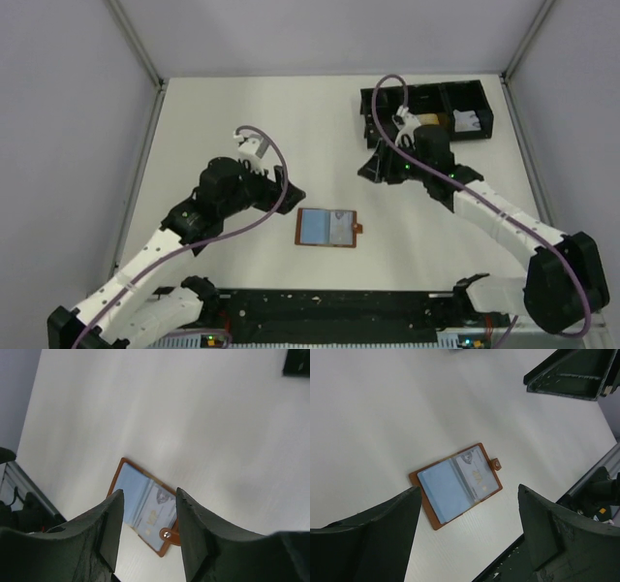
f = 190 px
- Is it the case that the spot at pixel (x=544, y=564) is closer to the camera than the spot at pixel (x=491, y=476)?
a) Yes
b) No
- a)
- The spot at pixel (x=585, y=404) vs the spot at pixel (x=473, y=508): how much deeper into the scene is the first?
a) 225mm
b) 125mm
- a)
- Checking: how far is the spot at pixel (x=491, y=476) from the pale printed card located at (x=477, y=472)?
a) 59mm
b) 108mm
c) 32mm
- c)
